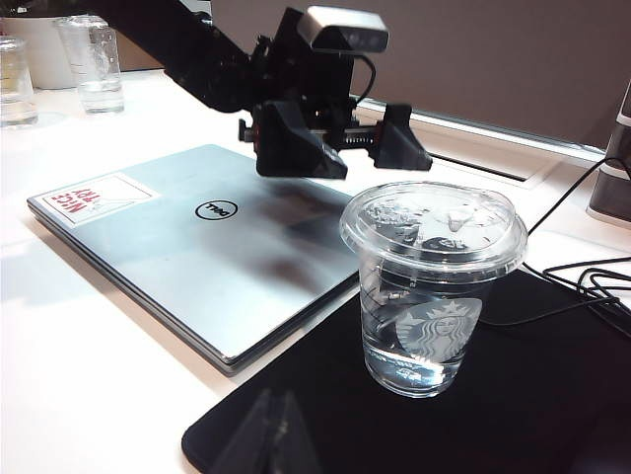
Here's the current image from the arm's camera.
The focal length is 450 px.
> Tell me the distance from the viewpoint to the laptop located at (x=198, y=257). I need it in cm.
36.5
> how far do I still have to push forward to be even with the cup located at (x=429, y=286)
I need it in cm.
11.0
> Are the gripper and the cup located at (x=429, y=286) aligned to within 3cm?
No.
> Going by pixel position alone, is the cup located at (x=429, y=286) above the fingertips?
Yes.
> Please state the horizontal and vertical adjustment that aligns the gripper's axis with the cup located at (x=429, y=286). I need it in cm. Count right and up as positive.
5.9, -5.2
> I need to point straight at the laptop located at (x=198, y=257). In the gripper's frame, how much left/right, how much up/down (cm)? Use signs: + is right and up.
-9.6, -12.4
